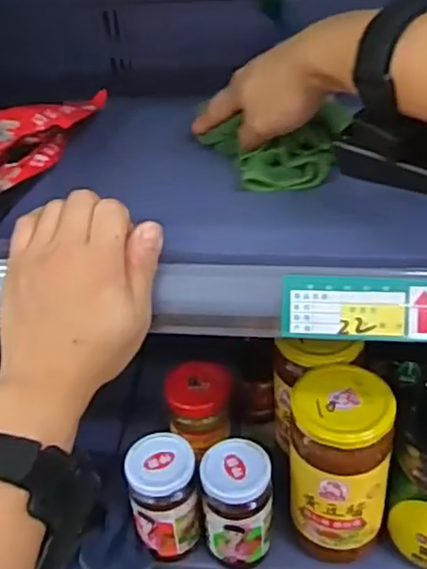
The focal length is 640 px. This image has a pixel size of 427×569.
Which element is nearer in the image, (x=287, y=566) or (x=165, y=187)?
(x=165, y=187)

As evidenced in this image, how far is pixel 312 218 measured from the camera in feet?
1.490

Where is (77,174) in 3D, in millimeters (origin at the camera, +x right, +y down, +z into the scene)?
(-104, -85, 488)

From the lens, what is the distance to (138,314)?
369 millimetres

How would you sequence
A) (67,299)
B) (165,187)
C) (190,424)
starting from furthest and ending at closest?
(190,424) > (165,187) > (67,299)

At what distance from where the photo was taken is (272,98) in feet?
1.324

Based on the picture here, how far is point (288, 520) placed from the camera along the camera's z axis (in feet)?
1.989

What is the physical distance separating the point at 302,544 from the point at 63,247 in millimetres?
383

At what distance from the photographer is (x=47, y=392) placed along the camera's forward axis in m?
0.348

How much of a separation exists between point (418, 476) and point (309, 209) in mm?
242

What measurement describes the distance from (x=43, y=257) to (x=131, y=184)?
13.4 cm

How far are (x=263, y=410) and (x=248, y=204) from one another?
0.312 m

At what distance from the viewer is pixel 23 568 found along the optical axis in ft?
1.026

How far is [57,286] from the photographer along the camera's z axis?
36.1cm

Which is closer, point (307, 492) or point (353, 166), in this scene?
point (353, 166)

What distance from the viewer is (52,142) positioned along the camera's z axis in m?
0.520

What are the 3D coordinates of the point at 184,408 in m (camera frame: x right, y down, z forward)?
(-0.029, 0.121, 0.643)

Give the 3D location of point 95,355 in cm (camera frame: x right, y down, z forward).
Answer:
(-6.5, 3.9, 36.1)

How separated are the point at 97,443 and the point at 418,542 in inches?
13.11

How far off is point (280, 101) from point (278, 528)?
400 millimetres

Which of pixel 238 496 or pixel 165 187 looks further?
pixel 238 496

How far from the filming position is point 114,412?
2.518 feet

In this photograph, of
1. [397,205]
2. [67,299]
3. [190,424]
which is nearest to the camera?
[67,299]
